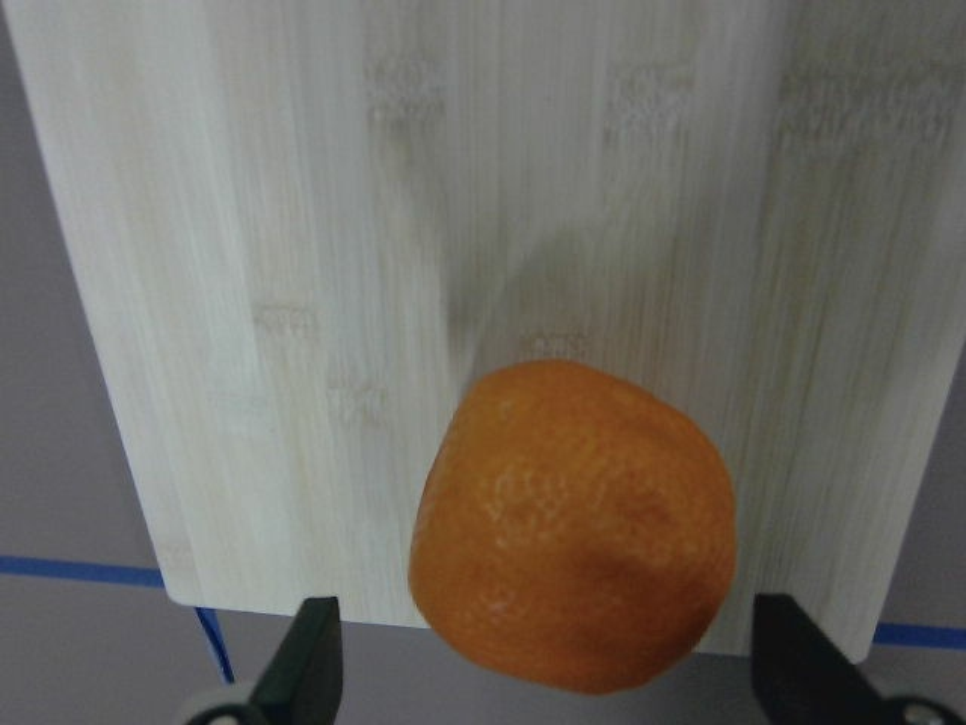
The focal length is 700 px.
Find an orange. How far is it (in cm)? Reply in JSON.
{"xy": [571, 555], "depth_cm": 13.6}
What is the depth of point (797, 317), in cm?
16.8
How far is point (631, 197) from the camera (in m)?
0.160
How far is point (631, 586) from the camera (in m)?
0.137
